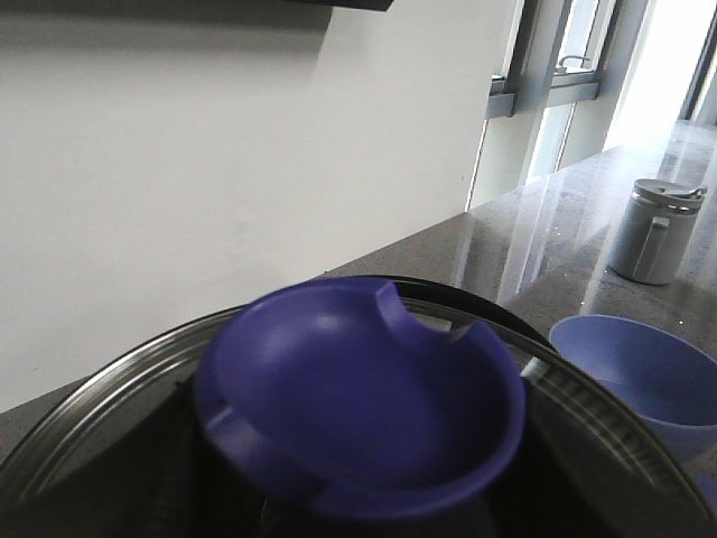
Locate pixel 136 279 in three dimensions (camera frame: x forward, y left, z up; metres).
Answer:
(0.462, 0.185, -0.028)

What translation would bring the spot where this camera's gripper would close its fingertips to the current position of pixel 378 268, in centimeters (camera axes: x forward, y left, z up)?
(57.1, -2.4, 0.6)

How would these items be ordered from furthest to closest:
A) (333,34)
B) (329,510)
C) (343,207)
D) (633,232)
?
(633,232) > (343,207) > (333,34) > (329,510)

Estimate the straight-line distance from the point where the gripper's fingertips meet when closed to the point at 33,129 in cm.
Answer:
33.9

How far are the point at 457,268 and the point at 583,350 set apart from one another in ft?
0.746

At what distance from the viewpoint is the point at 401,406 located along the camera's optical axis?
100 millimetres

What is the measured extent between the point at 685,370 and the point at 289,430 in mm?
497

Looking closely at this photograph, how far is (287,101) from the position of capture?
521 mm

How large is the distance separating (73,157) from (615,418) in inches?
14.48

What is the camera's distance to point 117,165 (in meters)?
0.412

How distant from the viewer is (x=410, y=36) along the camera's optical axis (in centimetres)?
63.6

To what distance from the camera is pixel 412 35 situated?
2.096 ft

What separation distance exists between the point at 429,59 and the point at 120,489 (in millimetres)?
669

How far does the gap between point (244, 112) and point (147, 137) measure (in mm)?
95

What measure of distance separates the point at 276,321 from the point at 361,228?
58.9cm

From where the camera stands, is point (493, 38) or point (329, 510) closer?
point (329, 510)

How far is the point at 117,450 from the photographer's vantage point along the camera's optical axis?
81 mm

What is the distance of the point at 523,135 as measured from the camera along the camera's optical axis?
1671 millimetres

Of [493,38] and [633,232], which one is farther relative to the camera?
[493,38]

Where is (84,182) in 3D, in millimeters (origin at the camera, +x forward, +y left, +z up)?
(398, 196, 46)

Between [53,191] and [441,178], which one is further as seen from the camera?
[441,178]

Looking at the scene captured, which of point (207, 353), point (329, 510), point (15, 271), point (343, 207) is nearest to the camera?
point (329, 510)

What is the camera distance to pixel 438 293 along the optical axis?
34.4 centimetres

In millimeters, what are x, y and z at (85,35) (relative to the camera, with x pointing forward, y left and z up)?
(364, 178, 138)

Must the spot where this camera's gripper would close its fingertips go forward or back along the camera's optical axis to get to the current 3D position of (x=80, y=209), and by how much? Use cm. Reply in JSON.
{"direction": "forward", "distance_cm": 28.6}

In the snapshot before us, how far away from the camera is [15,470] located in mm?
140

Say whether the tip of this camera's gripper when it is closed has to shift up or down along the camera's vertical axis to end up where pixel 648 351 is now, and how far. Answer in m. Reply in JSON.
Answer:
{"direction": "down", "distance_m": 0.063}
